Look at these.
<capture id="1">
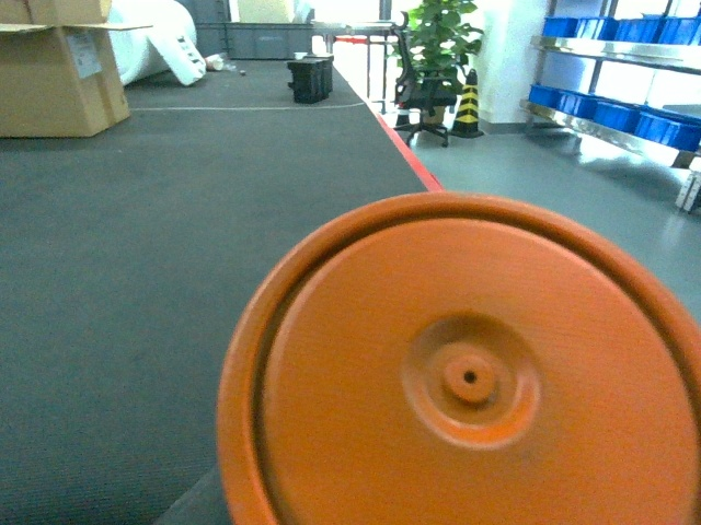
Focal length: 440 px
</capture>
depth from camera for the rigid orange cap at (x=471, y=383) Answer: 78 millimeters.
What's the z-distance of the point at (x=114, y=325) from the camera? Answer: 463 millimeters.
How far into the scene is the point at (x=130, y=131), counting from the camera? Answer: 1166 millimeters.
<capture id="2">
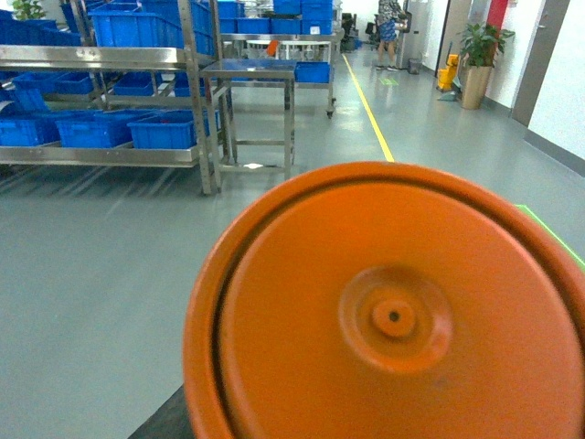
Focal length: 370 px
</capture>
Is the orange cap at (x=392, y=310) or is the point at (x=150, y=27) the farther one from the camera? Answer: The point at (x=150, y=27).
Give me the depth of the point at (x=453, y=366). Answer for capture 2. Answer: 79 millimeters.
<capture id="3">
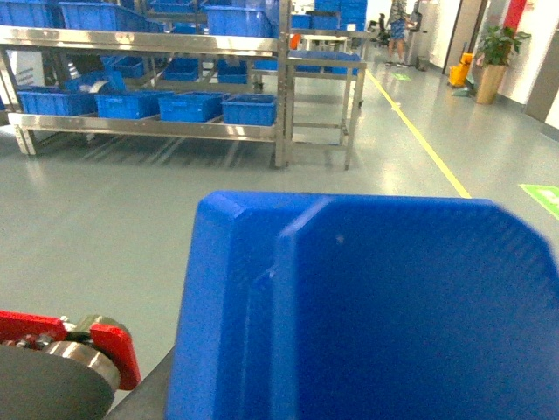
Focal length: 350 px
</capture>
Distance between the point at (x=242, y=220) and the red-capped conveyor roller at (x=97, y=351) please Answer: 377 millimeters.
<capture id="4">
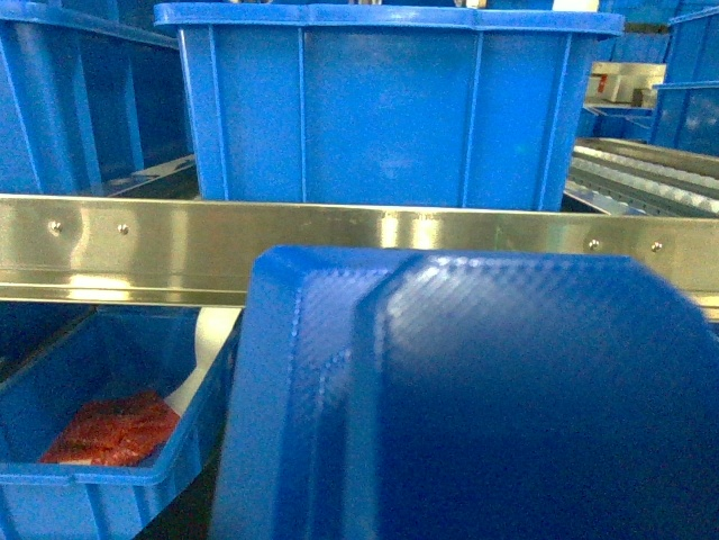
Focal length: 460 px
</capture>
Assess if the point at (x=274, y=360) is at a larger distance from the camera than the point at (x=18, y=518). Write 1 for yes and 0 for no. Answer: 0
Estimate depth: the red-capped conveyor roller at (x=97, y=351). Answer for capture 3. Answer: 365 millimeters.
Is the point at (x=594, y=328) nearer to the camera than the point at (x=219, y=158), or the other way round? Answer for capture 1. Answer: The point at (x=594, y=328).
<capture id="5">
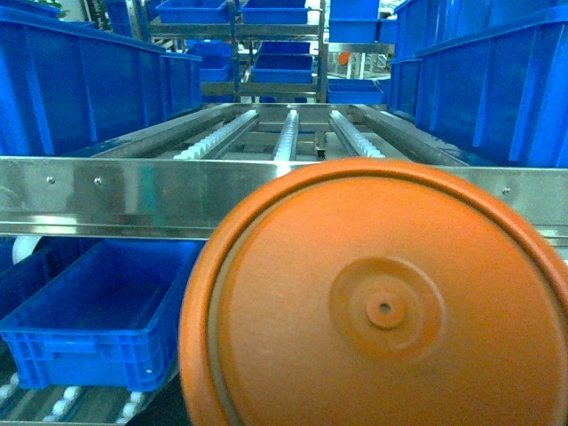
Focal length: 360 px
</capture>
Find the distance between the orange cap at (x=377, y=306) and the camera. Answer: 104 millimeters.
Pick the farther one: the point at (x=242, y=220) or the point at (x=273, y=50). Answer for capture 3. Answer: The point at (x=273, y=50).
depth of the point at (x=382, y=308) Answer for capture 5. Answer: 104 millimeters.
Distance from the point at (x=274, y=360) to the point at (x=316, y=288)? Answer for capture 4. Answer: 13 millimeters.
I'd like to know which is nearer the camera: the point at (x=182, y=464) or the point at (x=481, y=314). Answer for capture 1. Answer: The point at (x=481, y=314).
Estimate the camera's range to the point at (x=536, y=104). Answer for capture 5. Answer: 389 millimeters.
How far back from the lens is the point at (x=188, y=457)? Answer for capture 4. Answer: 706 millimeters.
